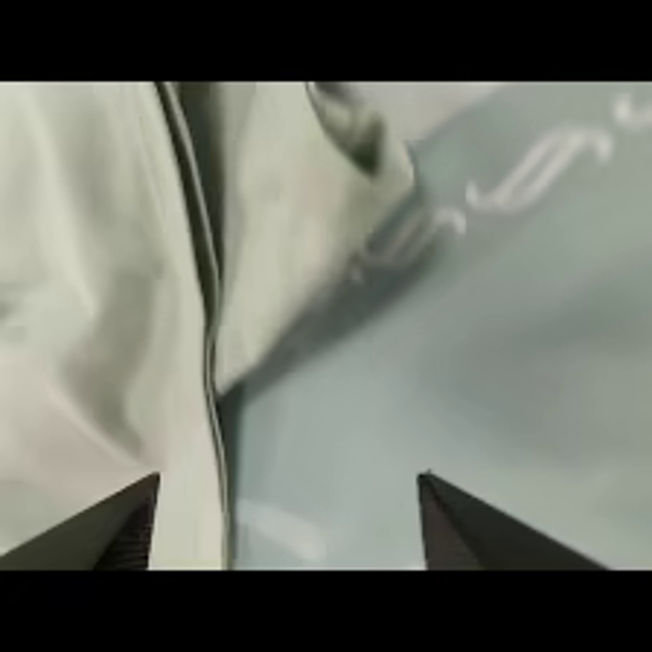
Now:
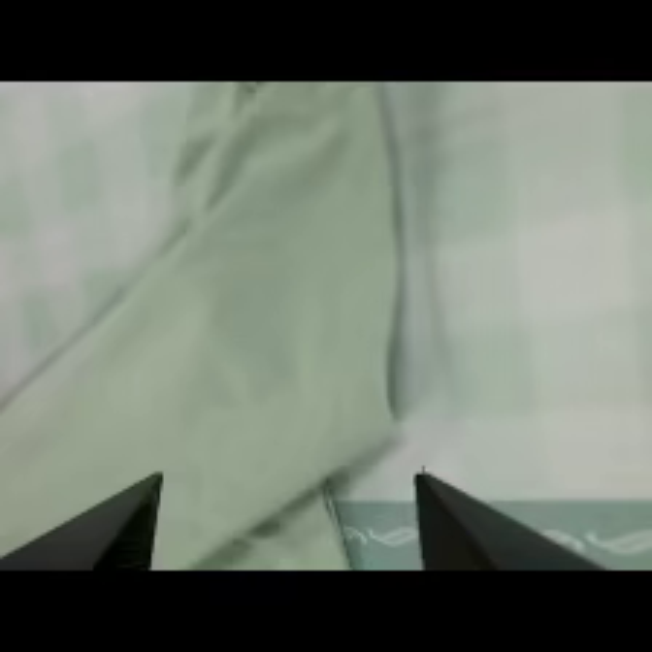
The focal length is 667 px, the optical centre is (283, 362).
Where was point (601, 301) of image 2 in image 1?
out of view
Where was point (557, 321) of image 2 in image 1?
out of view
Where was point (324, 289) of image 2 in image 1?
out of view
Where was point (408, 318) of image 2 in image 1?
out of view
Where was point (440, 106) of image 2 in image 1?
out of view
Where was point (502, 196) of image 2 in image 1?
out of view
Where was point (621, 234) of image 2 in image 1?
out of view
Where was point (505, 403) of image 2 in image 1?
out of view
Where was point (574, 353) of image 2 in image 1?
out of view
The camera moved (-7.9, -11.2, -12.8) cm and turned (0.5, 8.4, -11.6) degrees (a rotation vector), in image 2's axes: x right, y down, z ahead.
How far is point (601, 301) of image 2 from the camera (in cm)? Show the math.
In image 1: out of view, so can't triangulate
Depth by eye: about 26.1 cm
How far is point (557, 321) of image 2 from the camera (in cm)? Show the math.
In image 1: out of view, so can't triangulate
Depth by eye: about 27.3 cm
